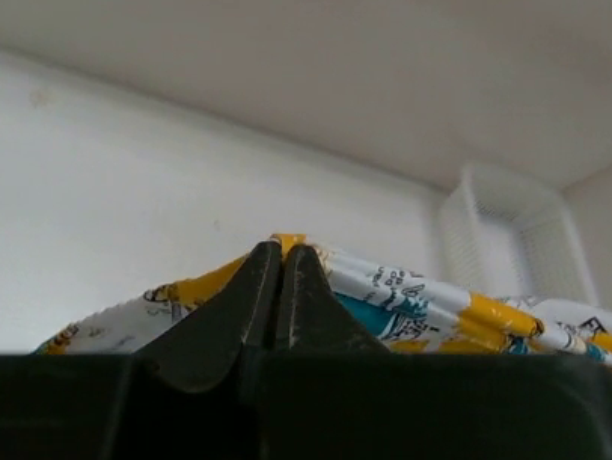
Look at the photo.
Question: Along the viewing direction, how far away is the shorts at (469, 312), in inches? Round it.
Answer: Approx. 8 in.

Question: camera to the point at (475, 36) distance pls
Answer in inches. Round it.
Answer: Approx. 28 in.

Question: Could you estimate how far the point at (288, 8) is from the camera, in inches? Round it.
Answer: Approx. 26 in.

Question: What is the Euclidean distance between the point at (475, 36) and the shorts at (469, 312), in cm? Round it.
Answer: Approx. 58 cm.

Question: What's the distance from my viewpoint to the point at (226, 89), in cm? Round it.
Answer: Approx. 78 cm.

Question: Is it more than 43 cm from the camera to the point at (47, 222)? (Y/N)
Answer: Y.

